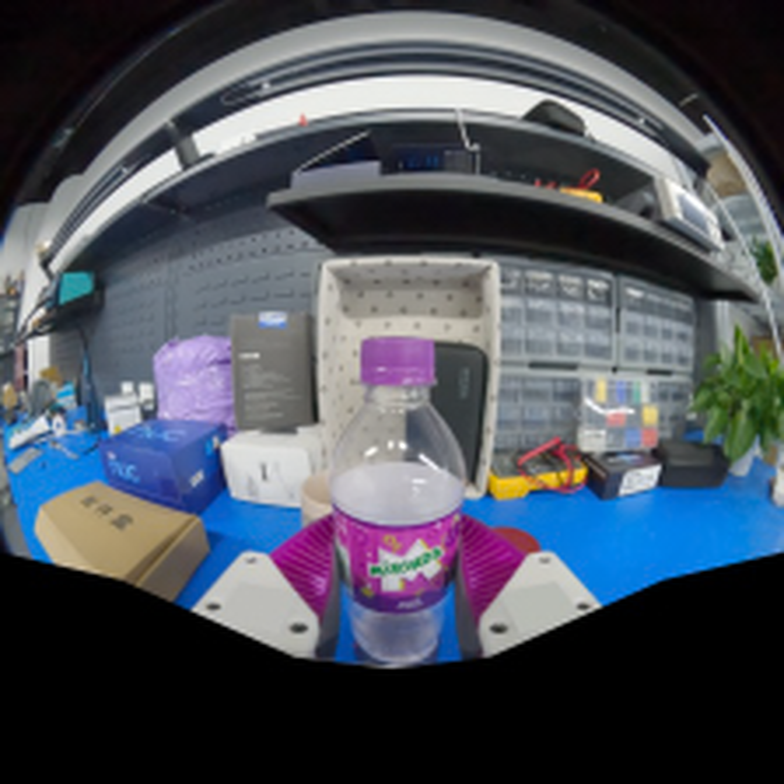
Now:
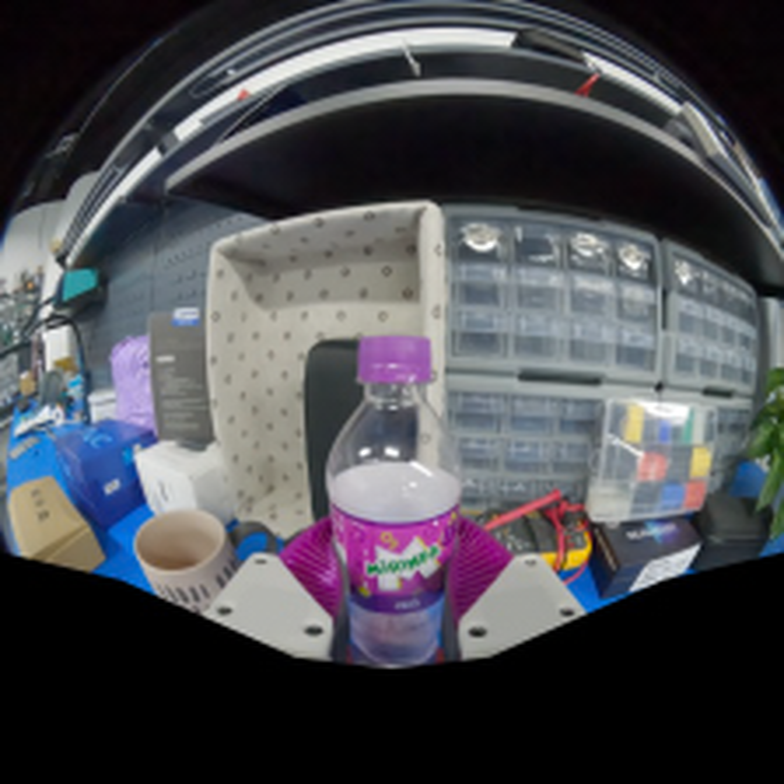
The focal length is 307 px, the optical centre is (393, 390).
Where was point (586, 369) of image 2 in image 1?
[567, 359]
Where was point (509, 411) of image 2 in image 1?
[522, 388]
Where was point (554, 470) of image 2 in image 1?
[551, 426]
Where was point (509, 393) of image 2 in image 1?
[523, 377]
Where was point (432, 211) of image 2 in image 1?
[495, 268]
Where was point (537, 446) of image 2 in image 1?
[541, 409]
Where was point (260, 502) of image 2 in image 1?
hidden
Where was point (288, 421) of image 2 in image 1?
hidden
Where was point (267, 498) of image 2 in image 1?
hidden
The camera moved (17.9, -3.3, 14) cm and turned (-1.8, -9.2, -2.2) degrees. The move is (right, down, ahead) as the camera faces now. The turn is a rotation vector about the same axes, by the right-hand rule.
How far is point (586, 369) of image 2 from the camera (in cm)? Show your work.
Match in image 1: (567, 359)
Lens distortion: too large to triangulate
Depth ≈ 29.2 cm
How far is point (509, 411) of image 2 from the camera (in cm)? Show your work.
Match in image 1: (522, 388)
Lens distortion: too large to triangulate
Depth ≈ 32.8 cm
